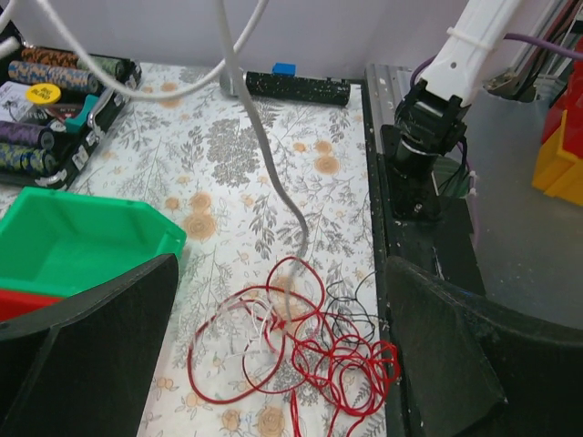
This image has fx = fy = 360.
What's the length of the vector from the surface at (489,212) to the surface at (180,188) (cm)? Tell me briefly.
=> Just about 46 cm.
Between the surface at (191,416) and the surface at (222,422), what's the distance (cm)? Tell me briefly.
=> Looks like 3 cm.
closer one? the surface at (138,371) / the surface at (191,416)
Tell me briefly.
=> It's the surface at (138,371).
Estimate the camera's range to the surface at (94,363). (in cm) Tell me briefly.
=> The camera is 8 cm from the surface at (94,363).
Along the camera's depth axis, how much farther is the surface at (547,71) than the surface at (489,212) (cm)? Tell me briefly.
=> Something like 19 cm.
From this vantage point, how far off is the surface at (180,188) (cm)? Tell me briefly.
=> Maybe 51 cm.
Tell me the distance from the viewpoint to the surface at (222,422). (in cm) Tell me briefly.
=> 35 cm, roughly.
